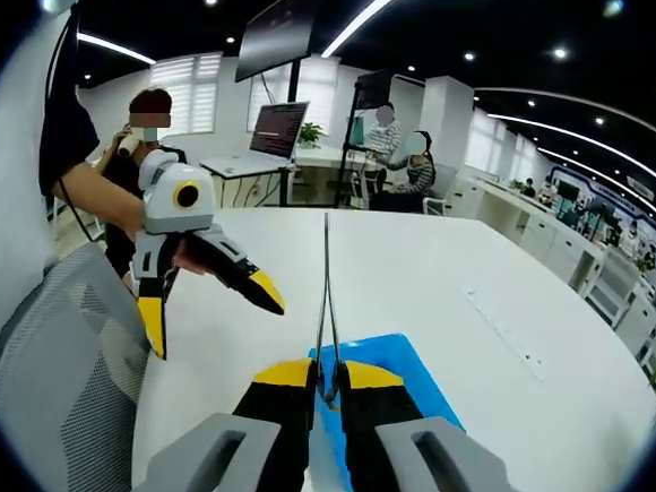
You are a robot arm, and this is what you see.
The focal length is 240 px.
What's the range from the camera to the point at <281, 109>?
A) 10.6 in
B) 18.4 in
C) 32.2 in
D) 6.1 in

C

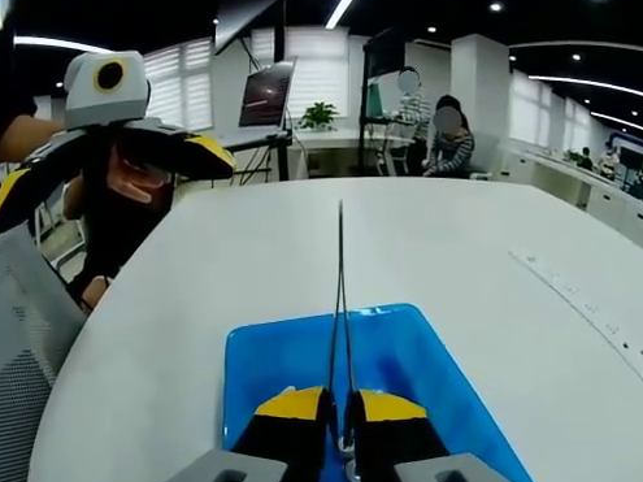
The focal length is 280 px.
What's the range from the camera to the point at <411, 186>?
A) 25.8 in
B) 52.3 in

A

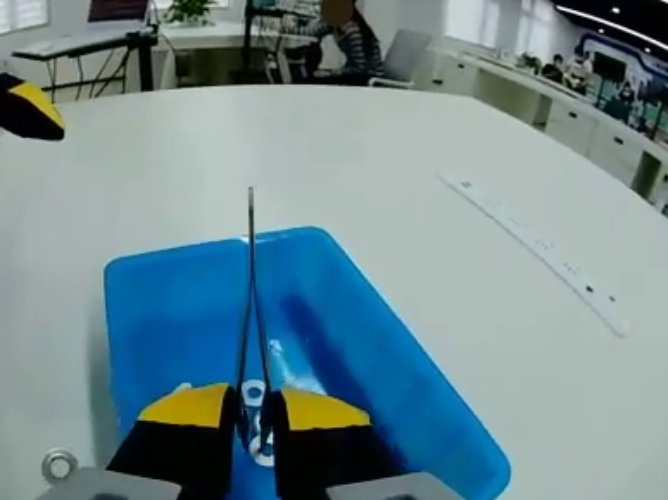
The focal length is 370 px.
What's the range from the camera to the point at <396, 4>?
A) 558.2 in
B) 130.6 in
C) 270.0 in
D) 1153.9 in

B

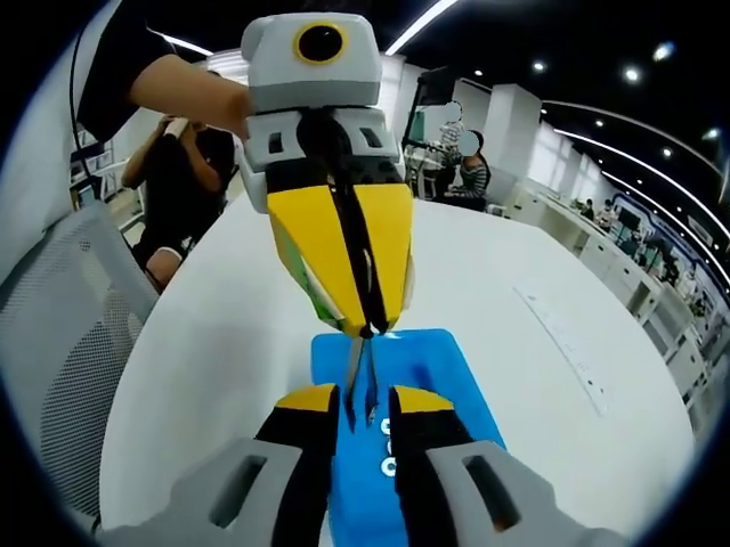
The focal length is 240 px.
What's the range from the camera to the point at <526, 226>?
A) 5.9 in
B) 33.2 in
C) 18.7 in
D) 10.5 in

B

